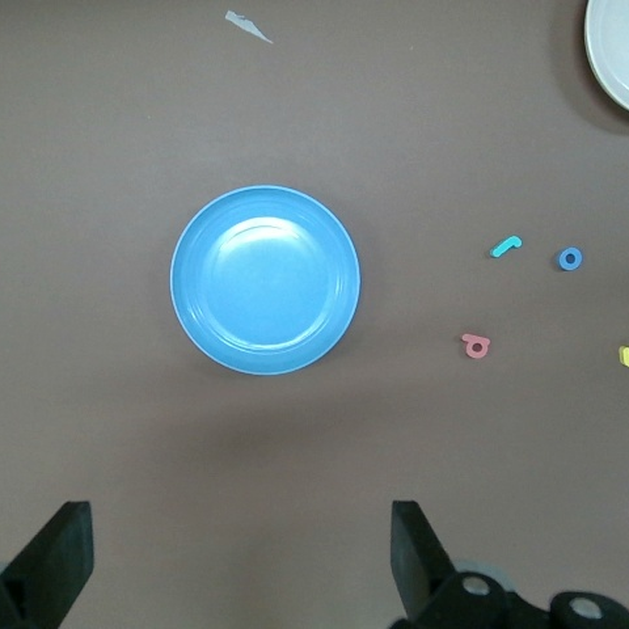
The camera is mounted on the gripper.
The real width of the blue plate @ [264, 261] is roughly 197 mm.
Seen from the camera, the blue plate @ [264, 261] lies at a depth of 544 mm.
